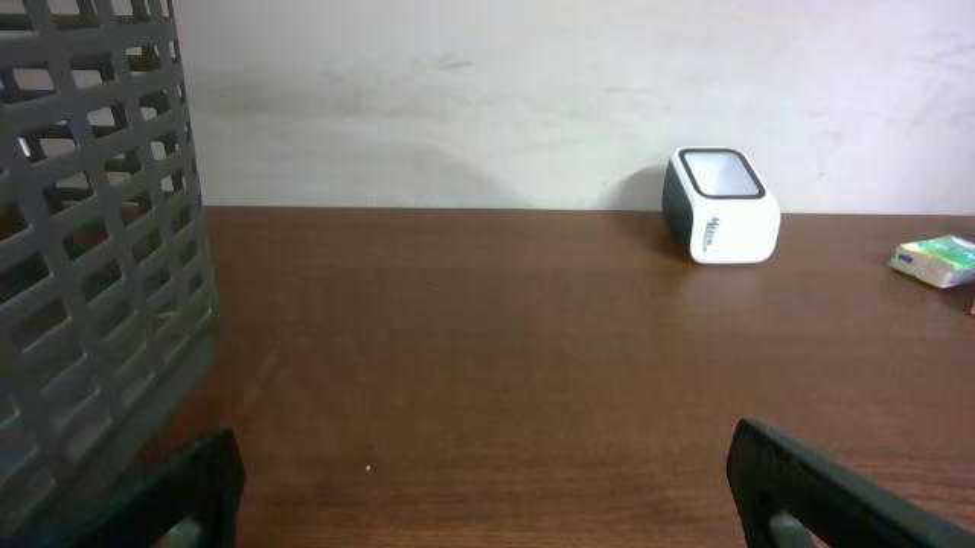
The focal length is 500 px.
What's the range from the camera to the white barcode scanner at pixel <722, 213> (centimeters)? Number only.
48.1
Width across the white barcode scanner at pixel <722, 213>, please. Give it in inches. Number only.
4.7
